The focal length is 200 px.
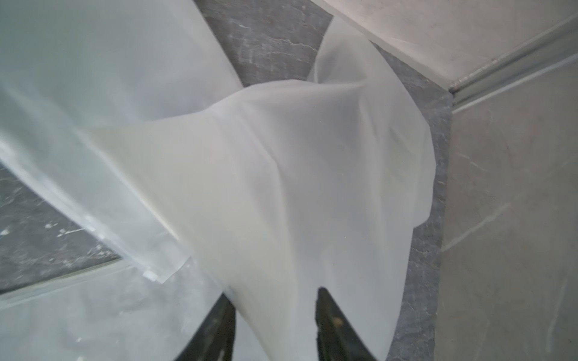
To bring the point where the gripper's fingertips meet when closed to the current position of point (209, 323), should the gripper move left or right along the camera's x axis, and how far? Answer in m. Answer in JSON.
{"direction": "left", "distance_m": 0.025}

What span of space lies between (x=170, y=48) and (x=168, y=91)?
3.1 centimetres

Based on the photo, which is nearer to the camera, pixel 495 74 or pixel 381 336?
pixel 381 336

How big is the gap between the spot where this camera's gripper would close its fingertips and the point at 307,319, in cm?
15.0

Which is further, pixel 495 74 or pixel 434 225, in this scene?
pixel 495 74

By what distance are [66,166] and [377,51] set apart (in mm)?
384

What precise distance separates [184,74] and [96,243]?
153mm

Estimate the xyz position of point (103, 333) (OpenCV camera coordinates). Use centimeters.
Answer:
(-14.1, 11.5, 16.3)

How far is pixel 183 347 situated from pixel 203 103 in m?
0.20

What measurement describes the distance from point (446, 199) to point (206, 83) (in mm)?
362

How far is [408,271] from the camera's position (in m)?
0.26

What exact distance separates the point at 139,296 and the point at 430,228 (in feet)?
1.17

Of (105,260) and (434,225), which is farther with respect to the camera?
(434,225)

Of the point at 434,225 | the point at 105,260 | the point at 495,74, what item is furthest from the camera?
the point at 495,74

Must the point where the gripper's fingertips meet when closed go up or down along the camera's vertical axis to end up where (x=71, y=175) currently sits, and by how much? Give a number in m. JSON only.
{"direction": "up", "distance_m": 0.054}

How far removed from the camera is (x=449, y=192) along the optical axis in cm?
31.5

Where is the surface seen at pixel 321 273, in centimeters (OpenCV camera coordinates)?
(4.9, 9.7, 22.6)

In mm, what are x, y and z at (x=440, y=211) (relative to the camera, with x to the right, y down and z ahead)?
(242, 43, 300)

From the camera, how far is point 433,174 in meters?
0.31

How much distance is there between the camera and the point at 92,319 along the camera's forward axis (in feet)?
0.53

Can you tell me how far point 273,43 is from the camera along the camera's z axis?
9.95 inches

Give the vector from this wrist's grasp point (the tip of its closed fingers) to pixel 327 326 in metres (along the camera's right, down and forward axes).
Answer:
(0.017, -0.002, -0.022)

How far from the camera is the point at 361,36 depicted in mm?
295

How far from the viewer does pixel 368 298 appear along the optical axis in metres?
0.24

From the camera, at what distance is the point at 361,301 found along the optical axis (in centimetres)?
23.7

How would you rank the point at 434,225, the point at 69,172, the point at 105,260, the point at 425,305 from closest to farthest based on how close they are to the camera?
the point at 69,172 < the point at 105,260 < the point at 425,305 < the point at 434,225

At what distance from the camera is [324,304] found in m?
0.08
